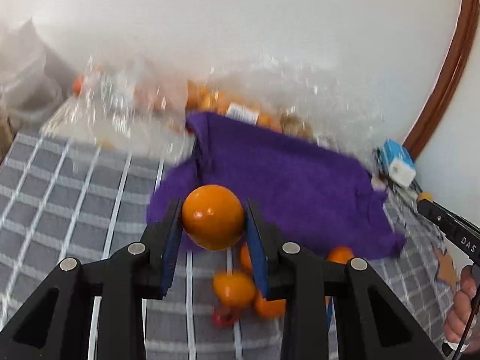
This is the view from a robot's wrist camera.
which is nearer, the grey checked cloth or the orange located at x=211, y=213 orange
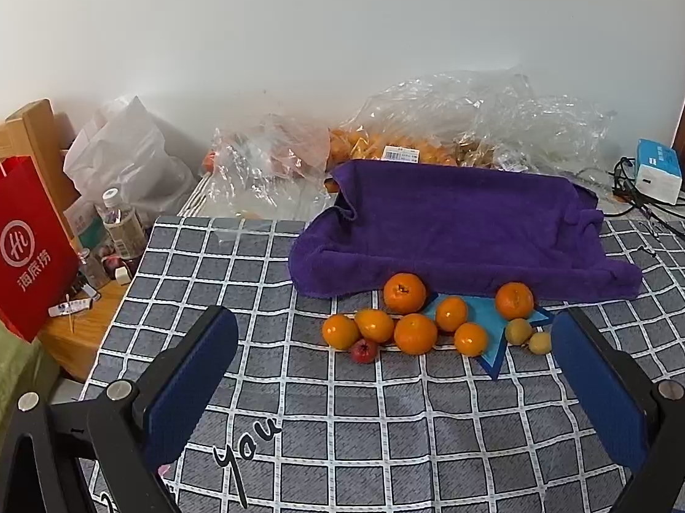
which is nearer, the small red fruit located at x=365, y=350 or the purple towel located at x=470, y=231 small red fruit
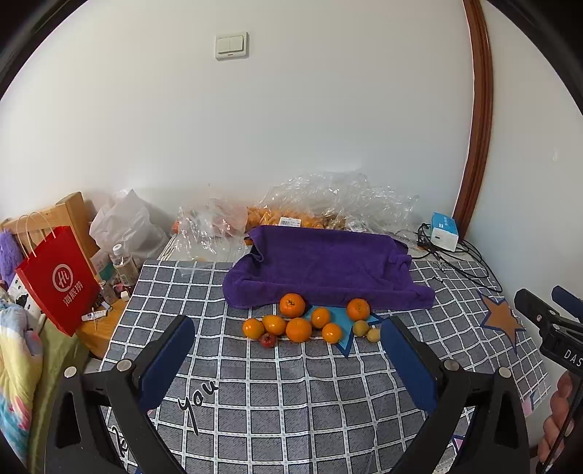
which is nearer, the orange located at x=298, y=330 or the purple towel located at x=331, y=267 orange
